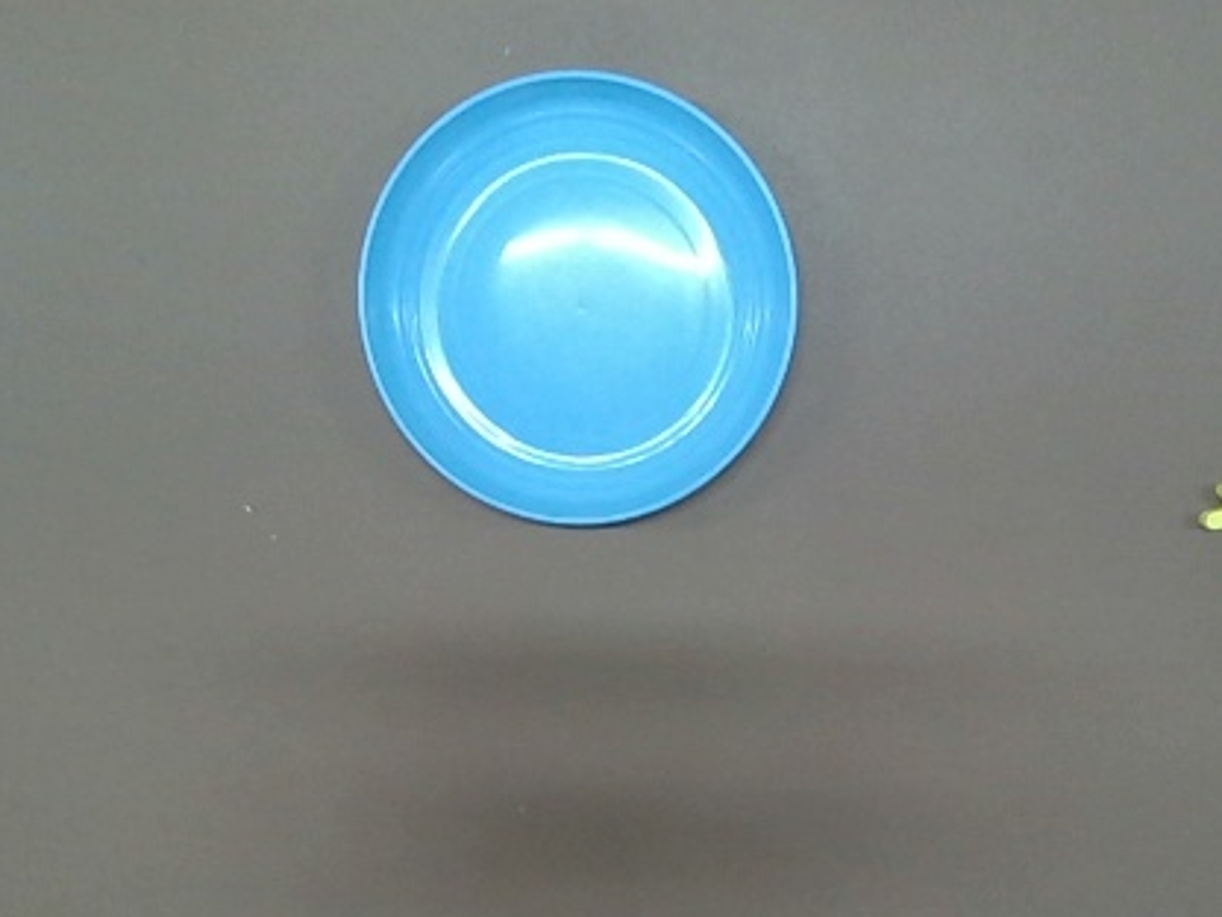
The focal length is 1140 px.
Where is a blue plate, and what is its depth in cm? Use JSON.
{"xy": [580, 283], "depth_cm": 52.6}
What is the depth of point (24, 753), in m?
0.585
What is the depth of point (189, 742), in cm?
58.2
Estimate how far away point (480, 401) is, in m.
0.536
